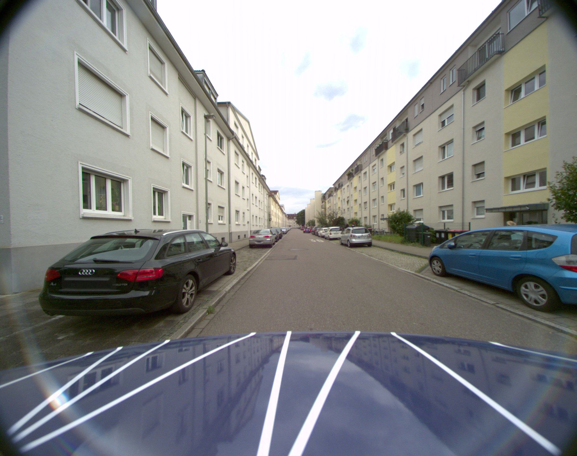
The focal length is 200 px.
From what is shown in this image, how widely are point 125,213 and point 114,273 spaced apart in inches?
236

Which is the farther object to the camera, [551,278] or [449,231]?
[449,231]

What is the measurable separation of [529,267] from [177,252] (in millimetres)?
6393

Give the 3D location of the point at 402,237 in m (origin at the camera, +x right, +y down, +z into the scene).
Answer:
(9.82, 0.66, 17.68)

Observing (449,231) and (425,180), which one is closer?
(449,231)

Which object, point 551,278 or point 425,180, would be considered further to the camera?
point 425,180

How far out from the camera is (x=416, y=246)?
13.6 m

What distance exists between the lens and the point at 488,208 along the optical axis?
45.2ft

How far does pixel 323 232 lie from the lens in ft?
95.7

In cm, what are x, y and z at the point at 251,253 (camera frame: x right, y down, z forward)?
(-238, 148, 1271)

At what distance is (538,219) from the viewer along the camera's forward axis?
11.2 meters

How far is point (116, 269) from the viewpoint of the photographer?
2784 mm

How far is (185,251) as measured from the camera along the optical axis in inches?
170

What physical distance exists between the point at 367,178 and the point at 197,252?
36834mm

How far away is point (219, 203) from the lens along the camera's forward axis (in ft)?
54.2

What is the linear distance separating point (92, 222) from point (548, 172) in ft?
65.8

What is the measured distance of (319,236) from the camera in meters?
32.7

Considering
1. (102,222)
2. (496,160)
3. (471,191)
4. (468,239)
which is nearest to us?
(468,239)

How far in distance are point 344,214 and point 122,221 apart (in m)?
51.2

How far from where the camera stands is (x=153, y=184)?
8867 mm

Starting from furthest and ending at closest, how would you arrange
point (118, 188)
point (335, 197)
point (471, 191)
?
point (335, 197), point (471, 191), point (118, 188)

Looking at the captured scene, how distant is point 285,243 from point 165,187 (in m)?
12.7

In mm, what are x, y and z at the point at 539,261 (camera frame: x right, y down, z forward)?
(4364, 538, 3535)
